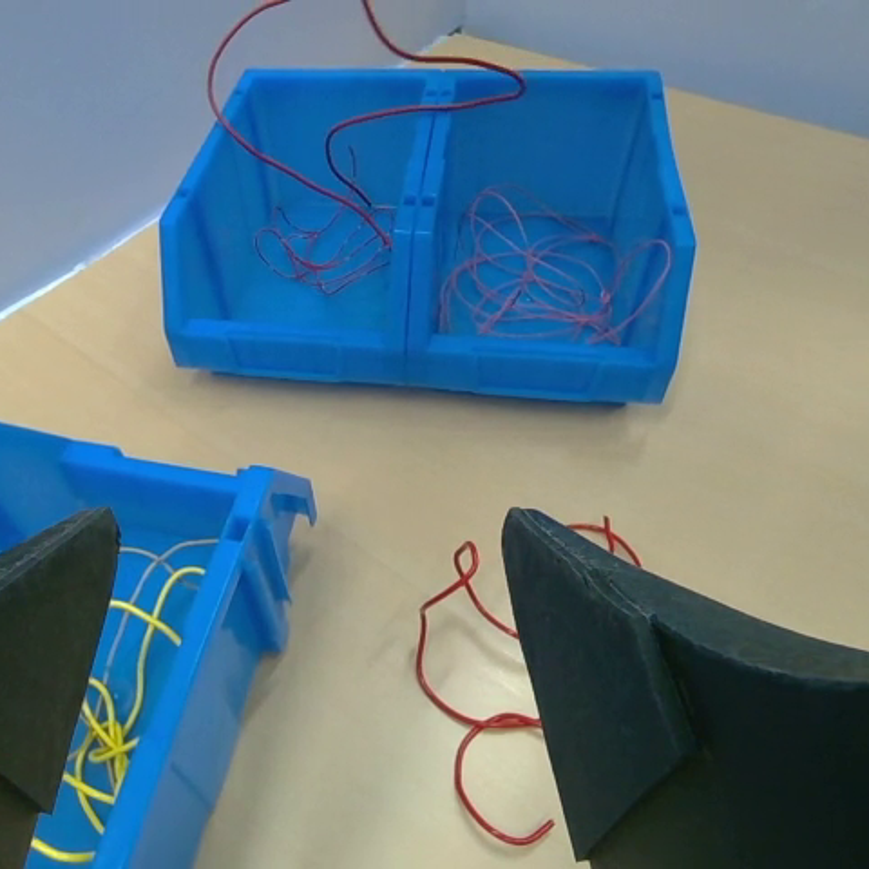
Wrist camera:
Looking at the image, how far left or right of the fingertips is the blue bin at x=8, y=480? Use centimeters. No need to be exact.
To line the gripper up with the blue bin at x=8, y=480, it needs to move 15 centimeters left.
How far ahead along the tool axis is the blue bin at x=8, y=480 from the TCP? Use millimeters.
The blue bin at x=8, y=480 lies ahead of the gripper tips, along the gripper axis, by 123 millimeters.
